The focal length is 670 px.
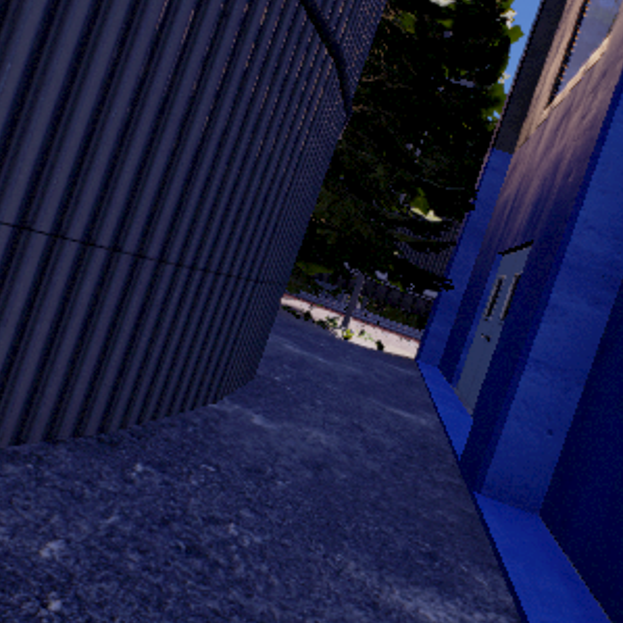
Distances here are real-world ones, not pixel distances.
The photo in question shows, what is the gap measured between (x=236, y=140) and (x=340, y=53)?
4.87ft

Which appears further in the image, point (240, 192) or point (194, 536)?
point (240, 192)

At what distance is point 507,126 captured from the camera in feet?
47.4

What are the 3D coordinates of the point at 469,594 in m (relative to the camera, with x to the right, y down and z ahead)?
(0.76, 1.34, 3.16)

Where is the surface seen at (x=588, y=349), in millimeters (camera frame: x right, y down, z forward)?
(2046, 270, 4764)

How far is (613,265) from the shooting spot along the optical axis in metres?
4.73

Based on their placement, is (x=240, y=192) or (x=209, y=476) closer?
(x=209, y=476)

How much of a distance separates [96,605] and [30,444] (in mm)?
1277

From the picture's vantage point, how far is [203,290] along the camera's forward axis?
13.8ft

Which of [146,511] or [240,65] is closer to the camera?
[146,511]

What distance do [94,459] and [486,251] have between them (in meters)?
11.1

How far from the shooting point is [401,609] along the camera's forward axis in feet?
9.14

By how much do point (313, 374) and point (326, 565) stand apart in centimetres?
522

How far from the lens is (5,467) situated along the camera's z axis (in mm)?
2906

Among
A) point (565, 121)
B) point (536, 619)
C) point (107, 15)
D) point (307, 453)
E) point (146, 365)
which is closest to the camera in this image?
point (107, 15)

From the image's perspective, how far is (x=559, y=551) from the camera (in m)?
4.16

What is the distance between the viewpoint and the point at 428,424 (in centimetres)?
741

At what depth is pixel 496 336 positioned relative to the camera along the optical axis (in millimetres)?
9530

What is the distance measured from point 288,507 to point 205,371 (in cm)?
149

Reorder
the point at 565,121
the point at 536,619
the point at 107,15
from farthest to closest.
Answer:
the point at 565,121
the point at 536,619
the point at 107,15

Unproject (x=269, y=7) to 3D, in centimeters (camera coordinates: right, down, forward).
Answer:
(-22, -171, 370)

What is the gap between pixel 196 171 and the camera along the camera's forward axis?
142 inches

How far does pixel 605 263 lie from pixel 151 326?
3219 mm
